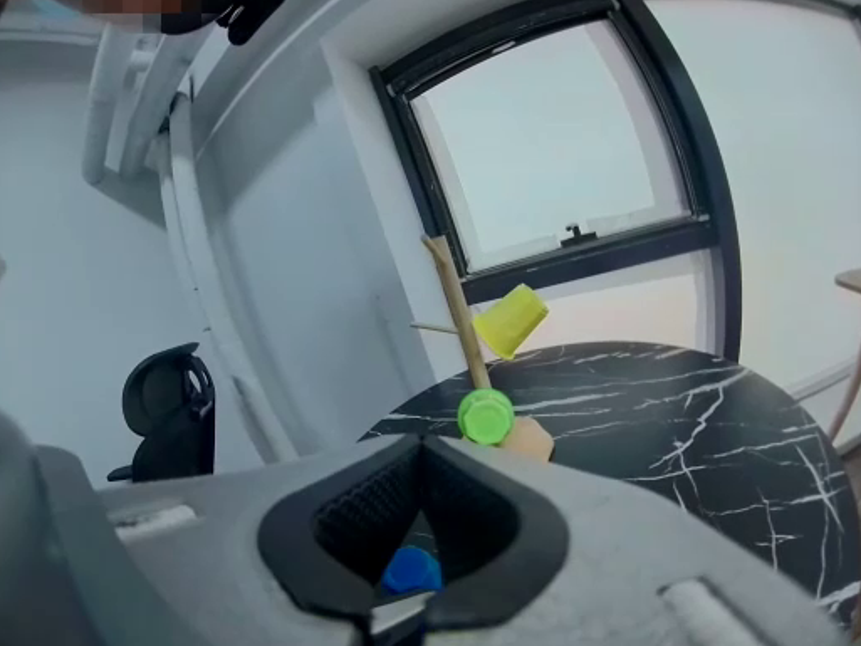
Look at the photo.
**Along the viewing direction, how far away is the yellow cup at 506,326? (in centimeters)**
around 29.6 cm

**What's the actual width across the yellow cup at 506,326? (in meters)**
around 0.056 m

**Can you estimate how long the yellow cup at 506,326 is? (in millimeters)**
around 85 mm

